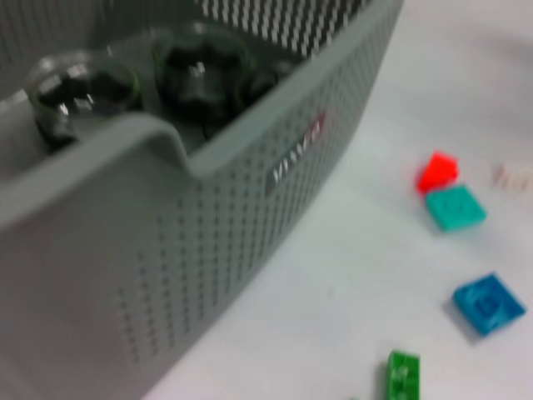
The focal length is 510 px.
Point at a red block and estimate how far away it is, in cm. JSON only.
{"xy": [441, 172], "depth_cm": 38.7}
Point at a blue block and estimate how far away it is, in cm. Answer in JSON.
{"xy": [487, 304], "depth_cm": 31.9}
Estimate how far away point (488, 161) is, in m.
0.423
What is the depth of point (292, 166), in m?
0.264
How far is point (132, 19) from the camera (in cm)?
46.4
